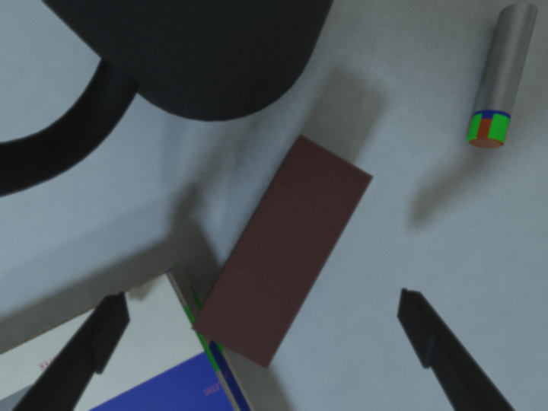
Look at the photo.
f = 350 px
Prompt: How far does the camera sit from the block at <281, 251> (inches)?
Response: 3.3 inches.

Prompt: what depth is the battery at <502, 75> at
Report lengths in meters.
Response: 0.107 meters.

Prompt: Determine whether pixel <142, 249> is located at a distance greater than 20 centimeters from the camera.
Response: No.

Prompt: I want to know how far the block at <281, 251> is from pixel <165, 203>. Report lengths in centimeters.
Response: 4.6 centimeters.

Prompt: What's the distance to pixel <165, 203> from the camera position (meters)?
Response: 0.110 meters.

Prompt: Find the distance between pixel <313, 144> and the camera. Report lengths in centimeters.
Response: 8.5 centimeters.

